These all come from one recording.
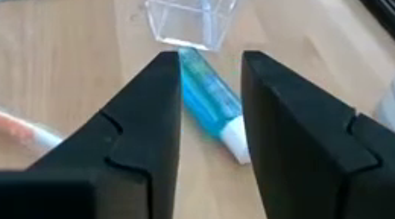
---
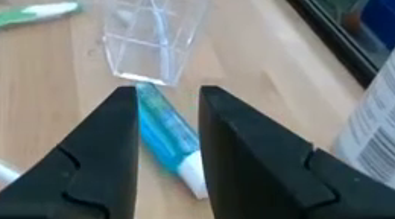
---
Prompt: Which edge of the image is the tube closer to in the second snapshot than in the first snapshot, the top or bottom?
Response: bottom

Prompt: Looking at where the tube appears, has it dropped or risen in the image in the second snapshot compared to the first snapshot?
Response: dropped

